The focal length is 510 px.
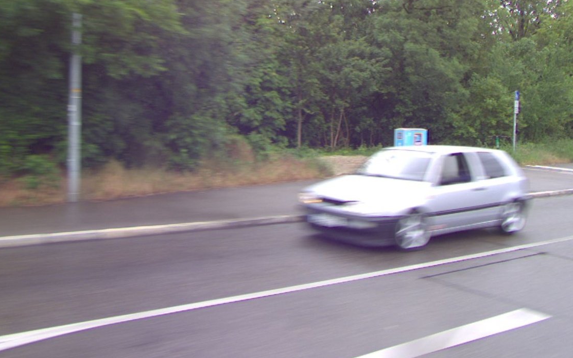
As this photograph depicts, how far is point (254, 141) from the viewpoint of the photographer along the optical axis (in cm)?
1543

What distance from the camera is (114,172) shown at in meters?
10.6

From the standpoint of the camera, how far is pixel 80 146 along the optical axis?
1008 cm

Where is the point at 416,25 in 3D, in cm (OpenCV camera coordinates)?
(662, -762, 2653)

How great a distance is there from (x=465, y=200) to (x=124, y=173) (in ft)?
22.5

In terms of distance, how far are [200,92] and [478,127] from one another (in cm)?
1930

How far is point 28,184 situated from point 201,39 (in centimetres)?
489

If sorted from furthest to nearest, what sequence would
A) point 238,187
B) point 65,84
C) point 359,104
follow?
point 359,104, point 238,187, point 65,84

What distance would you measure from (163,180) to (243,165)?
7.96 ft

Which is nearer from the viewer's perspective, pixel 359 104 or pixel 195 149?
pixel 195 149

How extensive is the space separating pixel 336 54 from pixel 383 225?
19548 mm

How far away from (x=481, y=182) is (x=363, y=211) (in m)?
2.00

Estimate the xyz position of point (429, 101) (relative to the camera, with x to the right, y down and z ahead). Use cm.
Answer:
(746, -398, 2778)

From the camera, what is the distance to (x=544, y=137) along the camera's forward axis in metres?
29.8

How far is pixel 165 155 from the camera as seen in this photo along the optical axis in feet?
39.5

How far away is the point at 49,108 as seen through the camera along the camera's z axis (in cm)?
964

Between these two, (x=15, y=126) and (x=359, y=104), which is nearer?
(x=15, y=126)

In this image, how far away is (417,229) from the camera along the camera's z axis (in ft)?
24.4

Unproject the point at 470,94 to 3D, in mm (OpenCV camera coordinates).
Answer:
(9666, -4349, 28071)

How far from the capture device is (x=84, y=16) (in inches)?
317

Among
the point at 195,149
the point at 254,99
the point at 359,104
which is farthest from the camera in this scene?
the point at 359,104

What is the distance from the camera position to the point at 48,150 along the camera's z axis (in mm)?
9994

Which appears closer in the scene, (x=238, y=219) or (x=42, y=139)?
(x=238, y=219)
